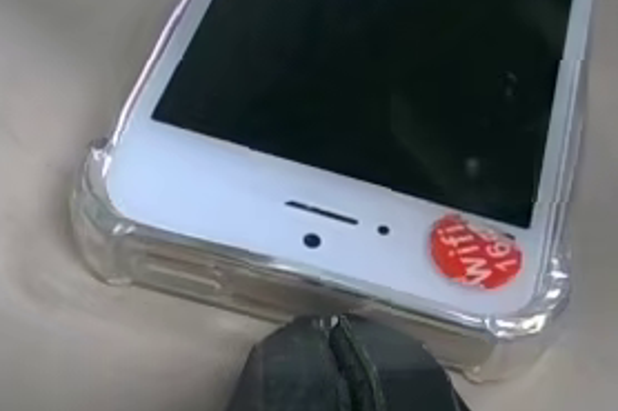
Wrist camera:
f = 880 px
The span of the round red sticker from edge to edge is 0.4 inches.
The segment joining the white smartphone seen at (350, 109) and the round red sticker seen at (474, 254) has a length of 1.1 inches.
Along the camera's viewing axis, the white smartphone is 4.6 inches out.
